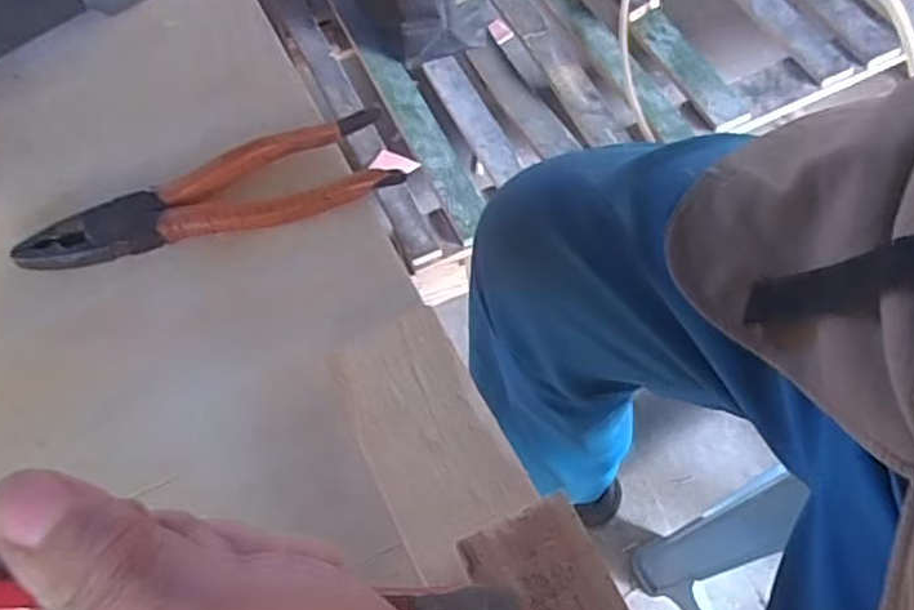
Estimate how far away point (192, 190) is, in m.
0.396
